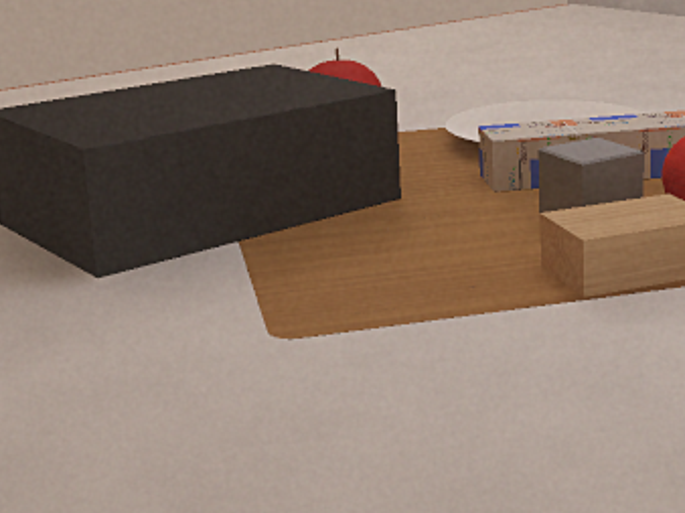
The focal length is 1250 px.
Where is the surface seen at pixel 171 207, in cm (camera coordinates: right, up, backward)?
(-10.1, 3.0, -76.1)

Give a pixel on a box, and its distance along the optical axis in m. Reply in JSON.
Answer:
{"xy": [191, 163], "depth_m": 0.761}

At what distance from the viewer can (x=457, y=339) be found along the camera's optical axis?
62.3cm

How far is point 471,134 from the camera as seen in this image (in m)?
0.979

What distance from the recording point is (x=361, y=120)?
0.827 m

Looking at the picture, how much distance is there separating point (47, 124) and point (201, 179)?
0.340 feet

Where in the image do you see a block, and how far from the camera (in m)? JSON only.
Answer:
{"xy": [588, 175], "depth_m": 0.749}

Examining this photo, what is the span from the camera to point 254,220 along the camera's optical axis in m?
0.797

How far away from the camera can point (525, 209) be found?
821 millimetres

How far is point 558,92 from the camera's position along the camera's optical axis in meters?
1.176

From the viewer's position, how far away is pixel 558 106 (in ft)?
3.465

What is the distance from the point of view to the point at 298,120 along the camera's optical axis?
798mm

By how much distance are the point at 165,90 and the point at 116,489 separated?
42.3 centimetres

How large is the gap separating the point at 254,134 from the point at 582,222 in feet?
0.717

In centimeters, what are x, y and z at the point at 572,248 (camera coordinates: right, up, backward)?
(12.4, 0.4, -66.9)
